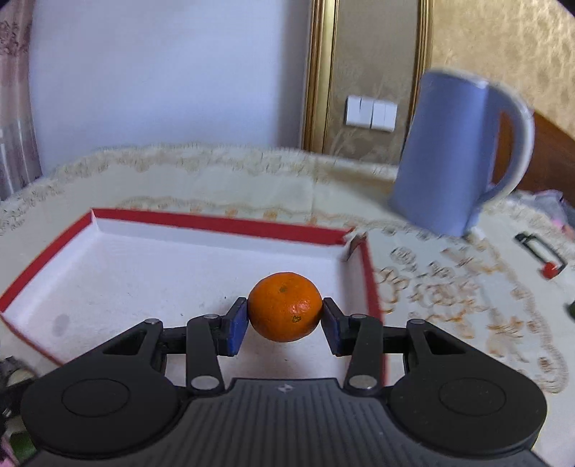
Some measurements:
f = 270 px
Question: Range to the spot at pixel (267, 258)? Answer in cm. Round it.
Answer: The depth is 27 cm.

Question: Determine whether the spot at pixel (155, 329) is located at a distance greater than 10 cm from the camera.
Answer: nope

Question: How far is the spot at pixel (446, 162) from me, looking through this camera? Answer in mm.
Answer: 300 mm.

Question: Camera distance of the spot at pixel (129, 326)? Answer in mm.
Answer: I'd say 185 mm.

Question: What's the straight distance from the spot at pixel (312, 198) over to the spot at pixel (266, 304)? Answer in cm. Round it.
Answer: About 30 cm apart.

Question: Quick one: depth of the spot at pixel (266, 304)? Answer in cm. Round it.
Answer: About 12 cm from the camera.

